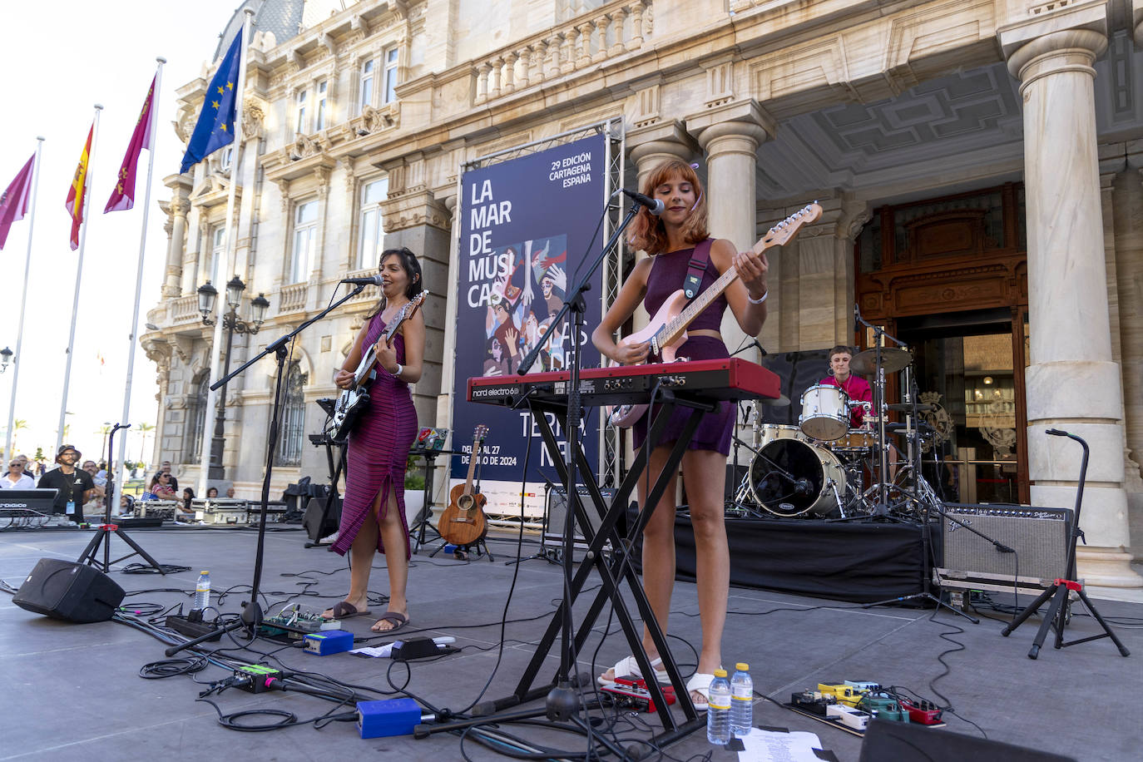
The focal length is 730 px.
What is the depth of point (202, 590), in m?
3.88
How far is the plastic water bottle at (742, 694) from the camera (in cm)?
223.8
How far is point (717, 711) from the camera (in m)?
2.16
